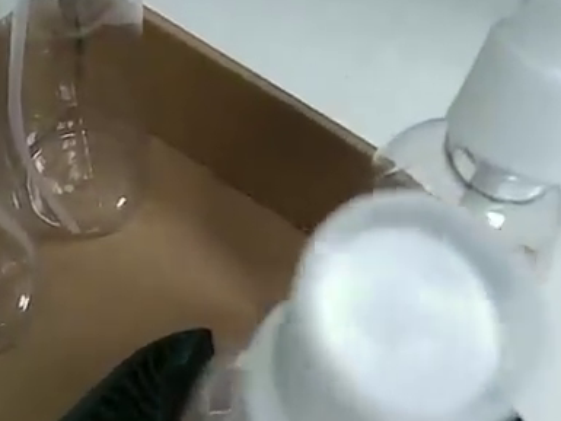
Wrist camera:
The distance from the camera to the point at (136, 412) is 0.10 metres.
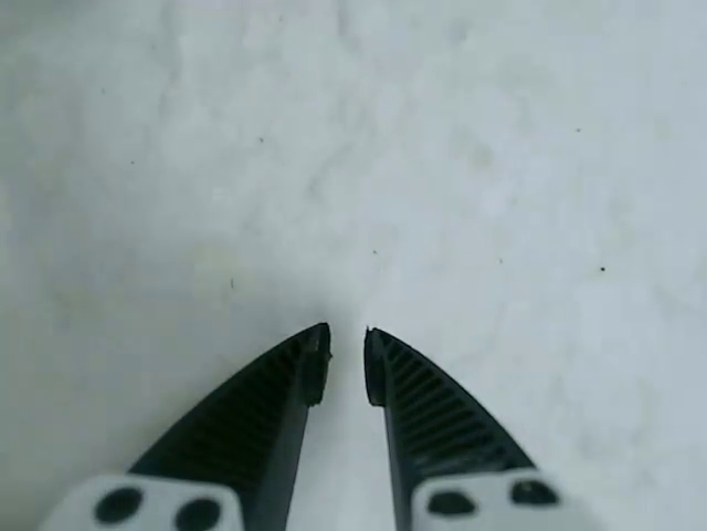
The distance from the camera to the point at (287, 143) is 0.15 metres.
